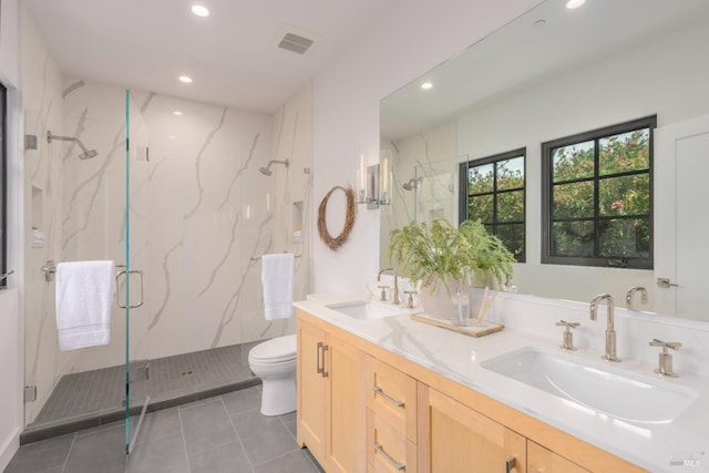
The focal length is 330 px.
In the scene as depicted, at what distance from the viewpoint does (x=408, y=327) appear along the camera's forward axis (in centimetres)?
144

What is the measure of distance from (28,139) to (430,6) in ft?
8.21

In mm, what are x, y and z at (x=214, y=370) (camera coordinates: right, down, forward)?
(-1230, 1176, 2898)

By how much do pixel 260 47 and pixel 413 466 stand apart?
9.02 feet

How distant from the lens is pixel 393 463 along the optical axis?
3.88ft

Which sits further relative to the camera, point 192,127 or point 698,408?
point 192,127

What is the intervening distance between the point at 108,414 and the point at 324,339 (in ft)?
5.73

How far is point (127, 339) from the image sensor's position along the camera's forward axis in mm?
1928

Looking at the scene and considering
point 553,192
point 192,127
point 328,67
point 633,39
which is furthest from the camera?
point 192,127

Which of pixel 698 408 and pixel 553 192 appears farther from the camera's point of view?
pixel 553 192

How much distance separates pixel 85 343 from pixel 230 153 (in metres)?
2.21

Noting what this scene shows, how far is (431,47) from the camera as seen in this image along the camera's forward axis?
1.81 metres

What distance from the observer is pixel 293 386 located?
2365 millimetres

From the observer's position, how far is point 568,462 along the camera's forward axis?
0.70 metres

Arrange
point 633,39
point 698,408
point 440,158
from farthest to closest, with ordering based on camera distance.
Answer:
point 440,158, point 633,39, point 698,408

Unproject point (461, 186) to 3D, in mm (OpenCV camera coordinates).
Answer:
(541, -252, 1672)

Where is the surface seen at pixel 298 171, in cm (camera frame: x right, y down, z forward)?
(-53, -61, 310)

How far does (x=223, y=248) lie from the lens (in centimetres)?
293

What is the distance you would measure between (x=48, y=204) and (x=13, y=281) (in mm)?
535

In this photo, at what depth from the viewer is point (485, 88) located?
156 centimetres

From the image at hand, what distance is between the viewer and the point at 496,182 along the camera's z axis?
1523mm

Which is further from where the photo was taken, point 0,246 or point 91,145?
point 91,145

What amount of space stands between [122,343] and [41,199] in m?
1.06
